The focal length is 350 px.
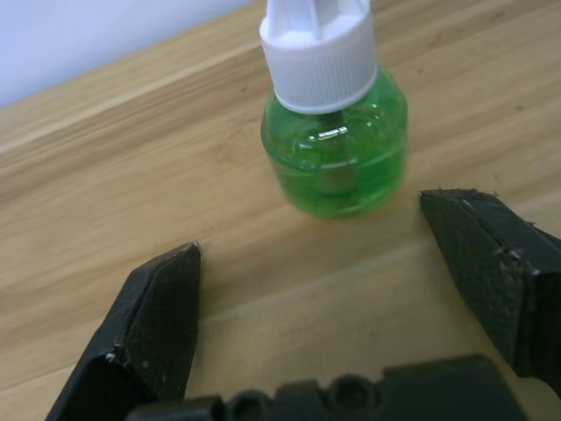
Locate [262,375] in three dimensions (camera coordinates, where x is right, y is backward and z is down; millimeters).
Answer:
(-5, -92, 45)

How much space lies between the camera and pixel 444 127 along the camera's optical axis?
12.1 cm

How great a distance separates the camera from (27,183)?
165 mm

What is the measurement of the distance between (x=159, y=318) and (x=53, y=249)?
86 millimetres

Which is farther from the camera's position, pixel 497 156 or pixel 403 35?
pixel 403 35

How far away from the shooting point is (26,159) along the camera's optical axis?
7.02 inches

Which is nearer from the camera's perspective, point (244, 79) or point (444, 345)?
point (444, 345)

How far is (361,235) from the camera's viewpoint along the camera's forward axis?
0.351ft

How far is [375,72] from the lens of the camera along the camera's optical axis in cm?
8.3

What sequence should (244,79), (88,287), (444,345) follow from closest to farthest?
1. (444,345)
2. (88,287)
3. (244,79)

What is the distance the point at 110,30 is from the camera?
0.21m

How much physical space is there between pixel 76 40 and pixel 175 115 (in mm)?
113

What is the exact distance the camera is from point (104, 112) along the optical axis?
0.18 meters

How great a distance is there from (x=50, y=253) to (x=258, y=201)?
85 mm

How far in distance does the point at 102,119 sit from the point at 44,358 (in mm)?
122

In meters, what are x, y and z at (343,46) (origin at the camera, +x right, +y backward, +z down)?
(0.013, -0.072, -0.034)

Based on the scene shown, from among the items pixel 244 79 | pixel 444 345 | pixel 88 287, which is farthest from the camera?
pixel 244 79

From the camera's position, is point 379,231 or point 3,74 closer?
point 379,231

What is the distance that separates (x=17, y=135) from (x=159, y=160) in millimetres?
113

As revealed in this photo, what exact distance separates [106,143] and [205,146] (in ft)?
0.20

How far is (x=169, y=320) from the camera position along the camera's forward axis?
79mm

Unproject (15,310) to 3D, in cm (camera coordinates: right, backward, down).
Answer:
(-9.5, -12.0, 3.7)

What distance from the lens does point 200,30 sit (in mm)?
209
